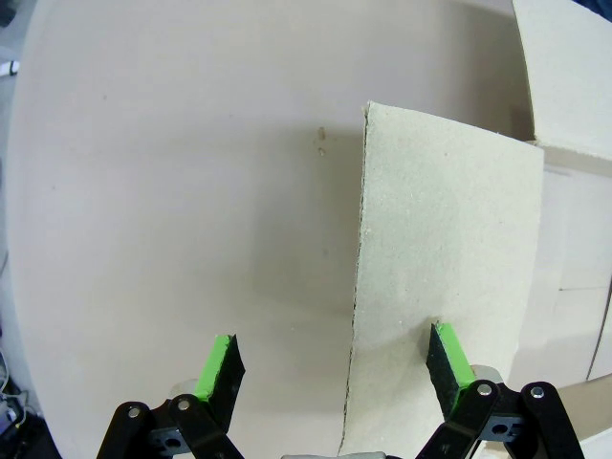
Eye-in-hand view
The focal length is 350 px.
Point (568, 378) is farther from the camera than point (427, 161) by 17.4 cm.
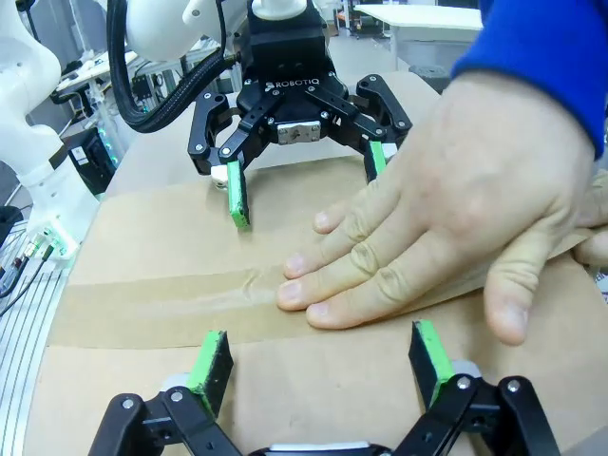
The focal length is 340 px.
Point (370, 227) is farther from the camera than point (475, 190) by 4.8 cm.
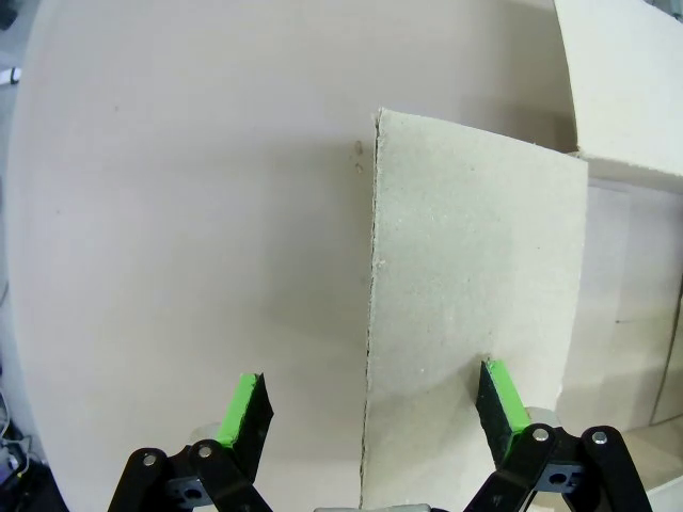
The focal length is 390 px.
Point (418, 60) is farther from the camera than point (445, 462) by 10.3 cm.
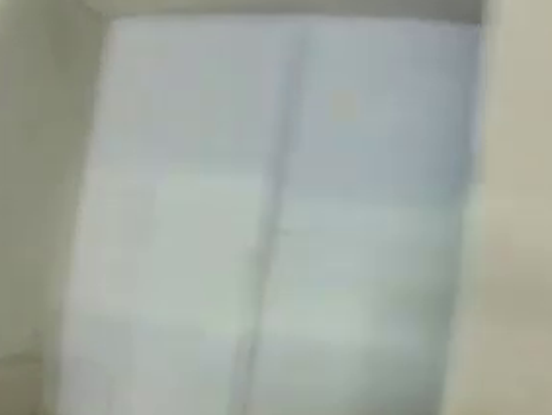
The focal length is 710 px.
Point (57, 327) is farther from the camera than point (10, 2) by 6.9 cm.
